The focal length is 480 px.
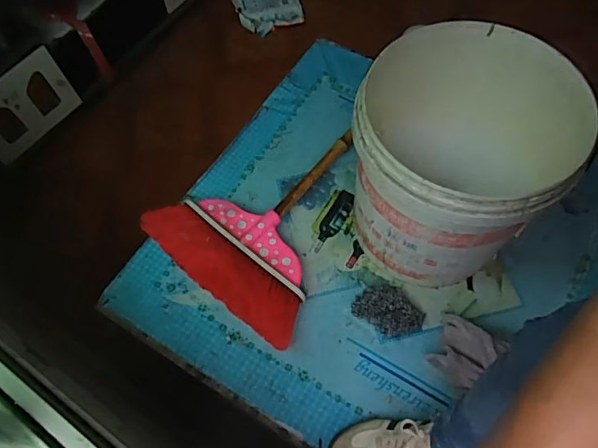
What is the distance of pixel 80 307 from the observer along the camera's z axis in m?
1.728

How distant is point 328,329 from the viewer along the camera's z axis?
0.820 m

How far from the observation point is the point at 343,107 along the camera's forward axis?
3.421 feet

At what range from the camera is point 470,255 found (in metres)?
0.733

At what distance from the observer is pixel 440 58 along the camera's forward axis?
70.4 centimetres

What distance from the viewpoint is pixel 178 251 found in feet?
2.770

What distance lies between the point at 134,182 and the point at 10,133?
0.447 metres

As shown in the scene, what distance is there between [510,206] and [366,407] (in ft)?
1.278

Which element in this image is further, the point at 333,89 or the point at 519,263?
the point at 333,89

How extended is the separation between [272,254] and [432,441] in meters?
0.382

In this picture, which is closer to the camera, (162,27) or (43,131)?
(43,131)

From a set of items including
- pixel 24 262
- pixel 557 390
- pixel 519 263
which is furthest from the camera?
pixel 24 262

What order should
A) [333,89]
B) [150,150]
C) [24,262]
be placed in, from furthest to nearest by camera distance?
[150,150], [24,262], [333,89]

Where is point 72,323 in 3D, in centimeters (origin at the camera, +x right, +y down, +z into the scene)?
(-80.2, 35.1, 169.0)

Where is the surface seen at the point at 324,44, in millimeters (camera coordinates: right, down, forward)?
(56, -402, 1082)

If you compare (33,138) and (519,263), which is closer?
(519,263)

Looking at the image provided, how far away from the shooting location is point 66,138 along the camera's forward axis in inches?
67.91

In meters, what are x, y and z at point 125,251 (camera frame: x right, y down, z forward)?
(-0.673, 0.109, 1.858)

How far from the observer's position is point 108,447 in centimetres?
51.5

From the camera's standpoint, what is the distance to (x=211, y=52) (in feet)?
6.628

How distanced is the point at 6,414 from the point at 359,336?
0.516 m

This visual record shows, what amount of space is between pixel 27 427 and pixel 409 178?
0.510 meters

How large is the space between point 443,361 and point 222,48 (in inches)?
67.17
